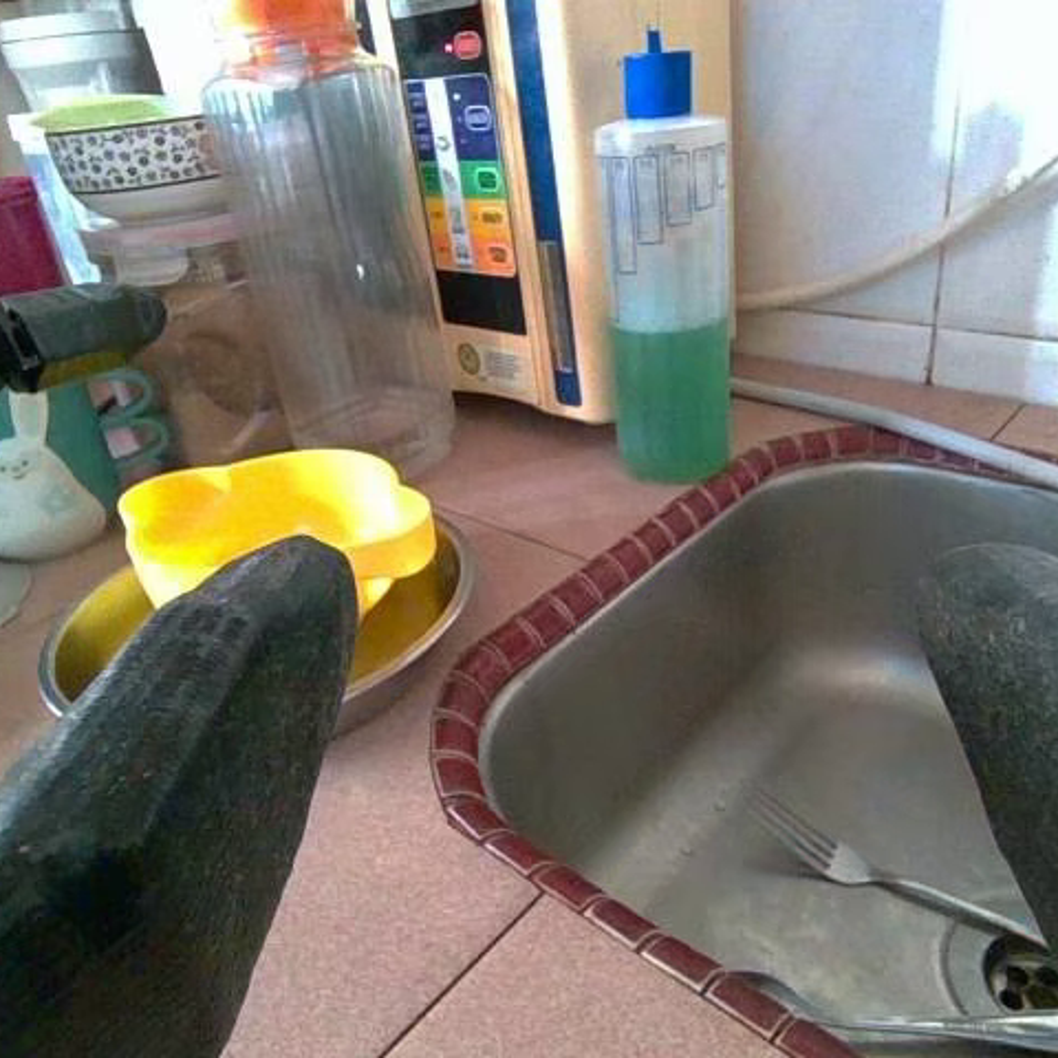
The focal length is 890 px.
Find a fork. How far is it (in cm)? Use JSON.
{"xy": [827, 858], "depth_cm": 44.0}
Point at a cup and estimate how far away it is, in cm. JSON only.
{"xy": [34, 501], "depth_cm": 44.1}
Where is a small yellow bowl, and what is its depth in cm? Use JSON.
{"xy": [192, 519], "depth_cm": 39.2}
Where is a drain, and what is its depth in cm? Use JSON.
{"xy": [1023, 979], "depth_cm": 38.4}
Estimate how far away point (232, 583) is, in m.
0.083
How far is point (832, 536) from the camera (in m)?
0.501
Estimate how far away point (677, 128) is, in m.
0.390
